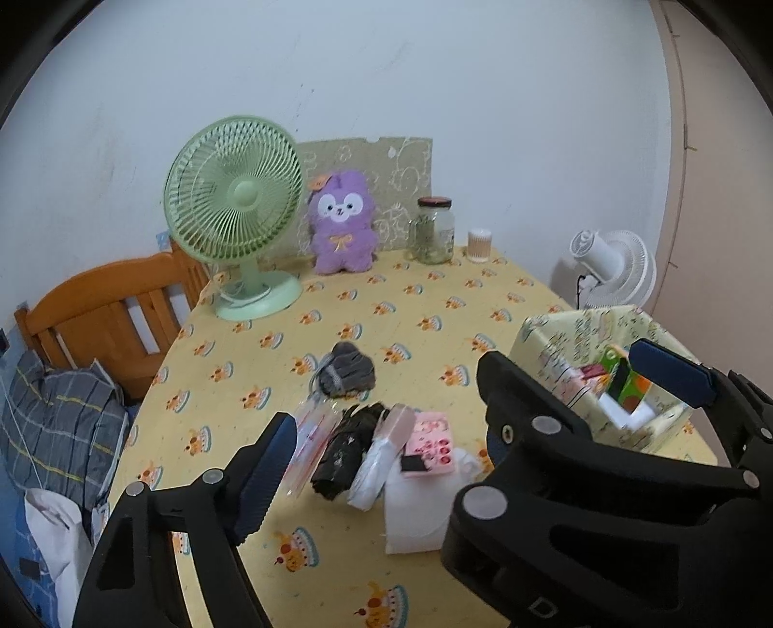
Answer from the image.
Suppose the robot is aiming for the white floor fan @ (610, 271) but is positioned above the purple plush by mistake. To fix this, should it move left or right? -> right
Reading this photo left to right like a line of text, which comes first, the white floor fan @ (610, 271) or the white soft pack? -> the white soft pack
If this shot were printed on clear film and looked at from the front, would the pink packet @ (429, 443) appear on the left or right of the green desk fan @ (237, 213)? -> right
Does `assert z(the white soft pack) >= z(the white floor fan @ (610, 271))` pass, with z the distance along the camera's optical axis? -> no
